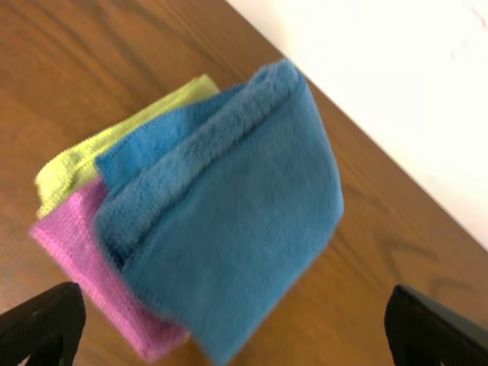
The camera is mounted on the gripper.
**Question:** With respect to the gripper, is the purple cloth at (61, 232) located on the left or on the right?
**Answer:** left

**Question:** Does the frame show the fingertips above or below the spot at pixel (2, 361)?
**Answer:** above

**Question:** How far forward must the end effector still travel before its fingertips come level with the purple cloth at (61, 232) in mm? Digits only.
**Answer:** 63

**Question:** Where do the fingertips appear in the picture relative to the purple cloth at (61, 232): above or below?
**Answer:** below

